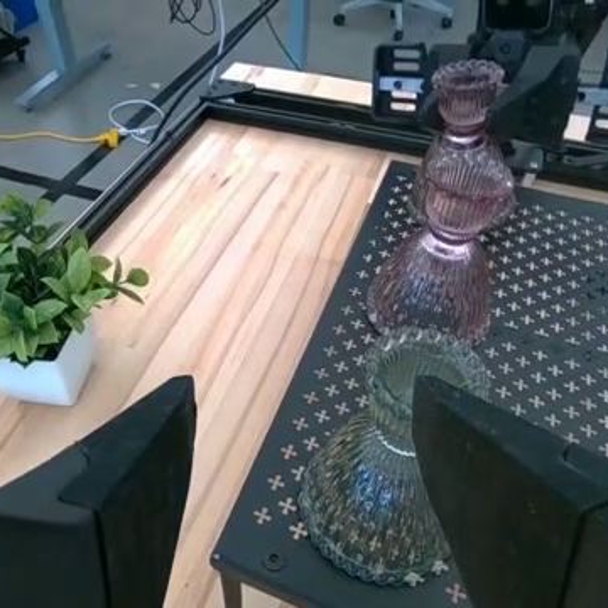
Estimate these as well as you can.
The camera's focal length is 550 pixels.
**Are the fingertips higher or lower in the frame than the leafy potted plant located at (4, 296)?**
In the frame, the fingertips appear lower than the leafy potted plant located at (4, 296).

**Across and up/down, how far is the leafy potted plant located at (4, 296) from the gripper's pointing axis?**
The in-plane displacement from the gripper axis to the leafy potted plant located at (4, 296) amounts to 16.6 cm left and 5.1 cm down.

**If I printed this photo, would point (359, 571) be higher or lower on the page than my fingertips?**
Point (359, 571) is lower in the photo.

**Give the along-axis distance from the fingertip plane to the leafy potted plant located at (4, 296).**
21.8 cm ahead.

